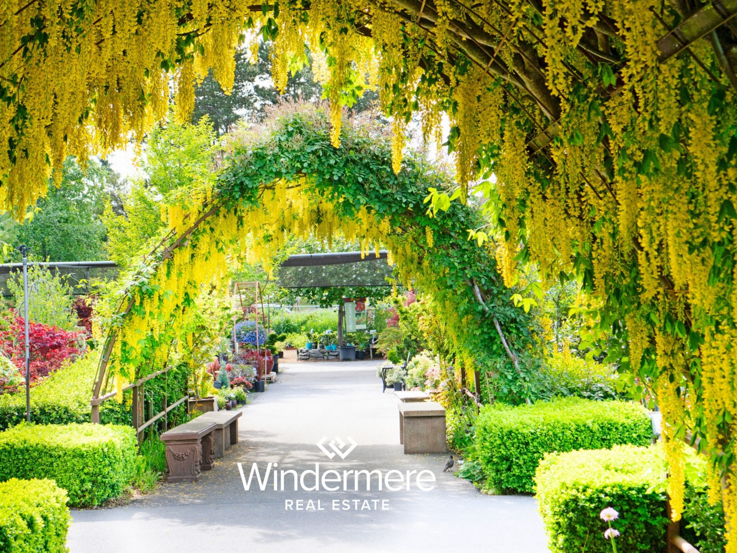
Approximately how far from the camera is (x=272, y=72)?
2.81 m

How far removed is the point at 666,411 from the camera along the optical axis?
1929mm

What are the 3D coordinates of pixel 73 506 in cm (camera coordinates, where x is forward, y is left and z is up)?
(520, 245, -191)

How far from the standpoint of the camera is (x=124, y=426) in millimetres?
5721

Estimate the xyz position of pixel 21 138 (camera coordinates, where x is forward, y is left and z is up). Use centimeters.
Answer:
(233, 130, 51)

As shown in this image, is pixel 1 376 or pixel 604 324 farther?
pixel 1 376

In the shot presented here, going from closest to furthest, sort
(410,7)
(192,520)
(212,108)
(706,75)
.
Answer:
(706,75) < (410,7) < (192,520) < (212,108)

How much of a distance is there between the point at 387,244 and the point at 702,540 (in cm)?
457

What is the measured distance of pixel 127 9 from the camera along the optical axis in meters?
2.18

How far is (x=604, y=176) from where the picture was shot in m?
1.94

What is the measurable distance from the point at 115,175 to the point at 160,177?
15801 mm

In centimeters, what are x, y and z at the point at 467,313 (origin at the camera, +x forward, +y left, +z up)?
(616, -96, -36)

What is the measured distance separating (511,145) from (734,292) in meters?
0.98

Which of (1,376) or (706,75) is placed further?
(1,376)

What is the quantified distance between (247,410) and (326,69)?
27.7ft

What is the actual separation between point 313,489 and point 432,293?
7.37ft

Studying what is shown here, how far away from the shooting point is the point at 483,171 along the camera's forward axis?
2.79 meters

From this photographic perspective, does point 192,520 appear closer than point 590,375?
Yes

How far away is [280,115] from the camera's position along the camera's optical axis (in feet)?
19.4

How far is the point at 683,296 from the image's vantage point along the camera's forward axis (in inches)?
73.7

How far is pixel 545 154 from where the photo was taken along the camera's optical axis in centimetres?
235

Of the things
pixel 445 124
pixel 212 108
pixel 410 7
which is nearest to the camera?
pixel 410 7

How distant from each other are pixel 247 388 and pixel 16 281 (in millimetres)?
4875
